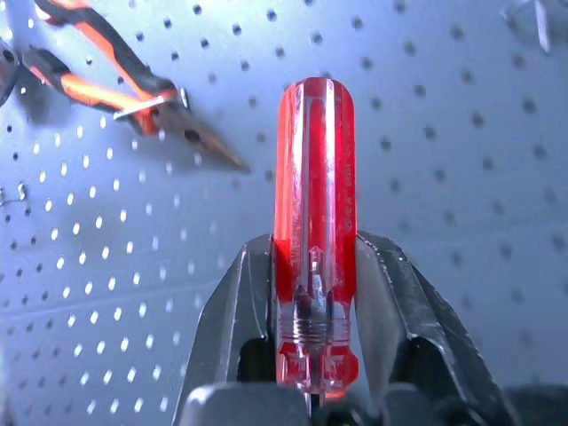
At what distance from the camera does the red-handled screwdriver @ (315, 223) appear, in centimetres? 9.8 centimetres
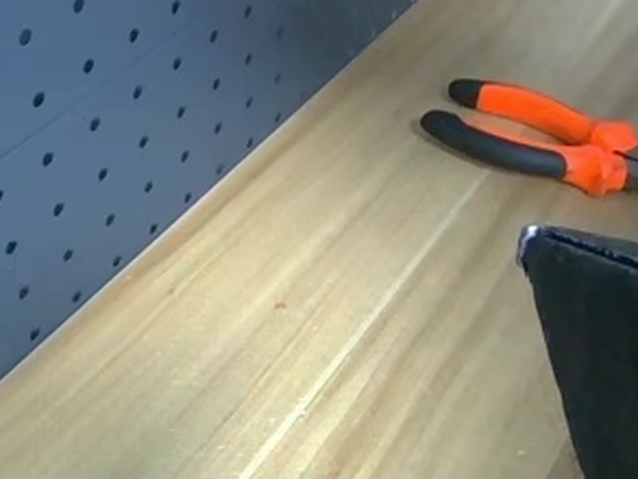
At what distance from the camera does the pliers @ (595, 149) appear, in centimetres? 42.2 centimetres
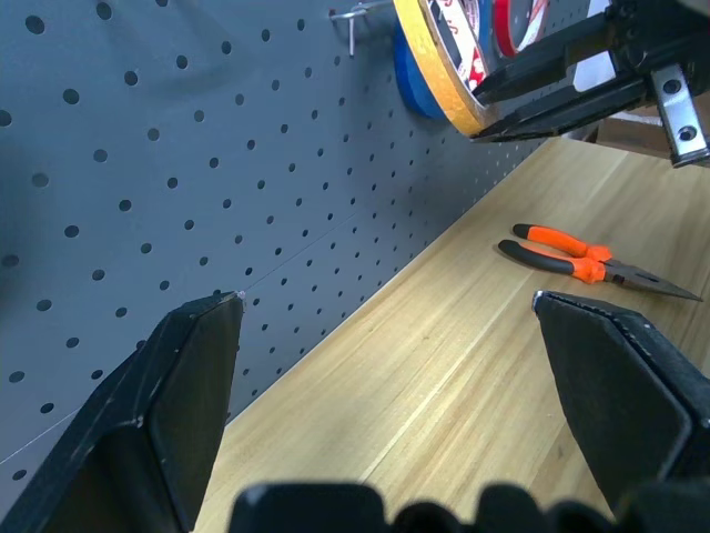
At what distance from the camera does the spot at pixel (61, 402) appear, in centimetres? 20.7 centimetres
